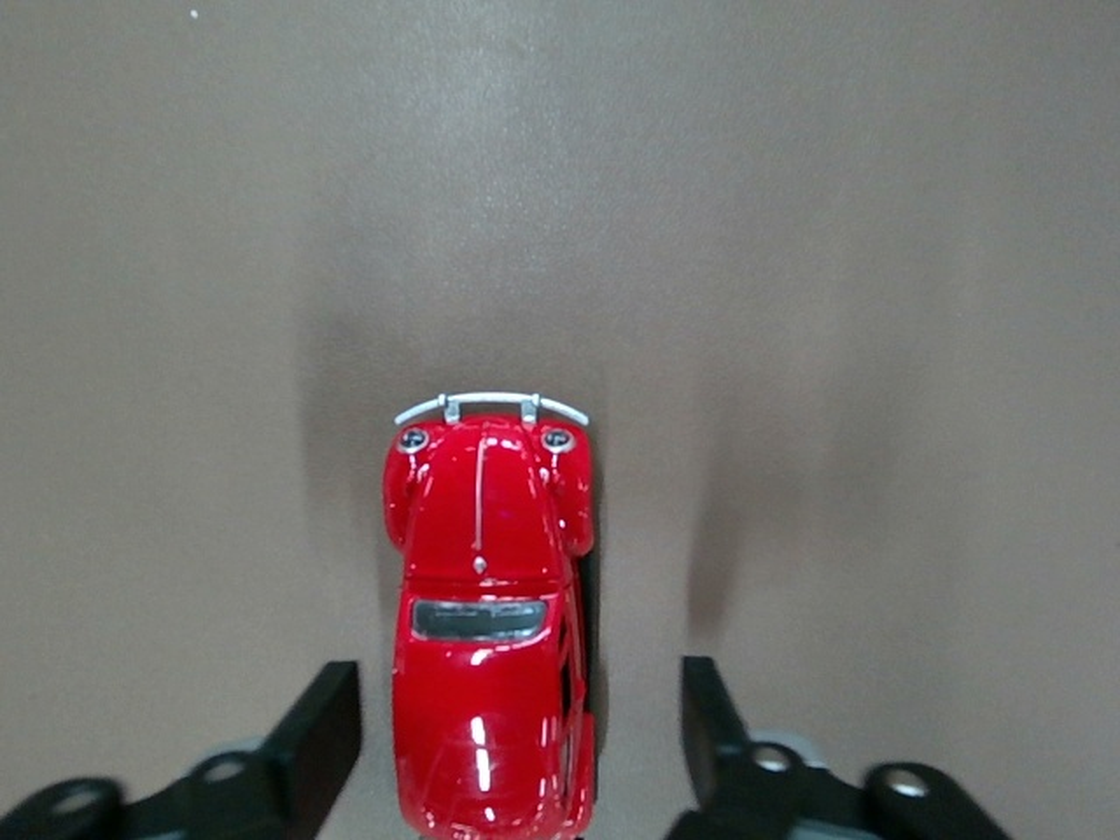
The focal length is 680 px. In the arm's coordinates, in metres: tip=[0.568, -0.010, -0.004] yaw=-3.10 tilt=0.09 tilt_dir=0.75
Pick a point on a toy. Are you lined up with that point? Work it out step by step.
Toy: pixel (489, 578)
Spot straight below the gripper: (522, 684)
Offset right in the picture ≈ -0.002 m
Offset up in the picture ≈ 0.036 m
Picture right, in the arm's axes = (cos(yaw), sin(yaw)) = (cos(-3.10), sin(-3.10)) = (-0.999, -0.042)
Picture up, in the arm's axes = (-sin(yaw), cos(yaw)) = (0.042, -0.999)
Move = offset right × picture right + offset up × picture up = -0.002 × (-0.999, -0.042) + 0.036 × (0.042, -0.999) = (0.004, -0.036) m
New position = tip + move = (0.568, -0.010) + (0.004, -0.036) = (0.572, -0.046) m
Length of the move = √(0.004² + (-0.036)²) = 0.036 m
Lined up (within 0.02 m)? 0.036 ≥ 0.02, so no
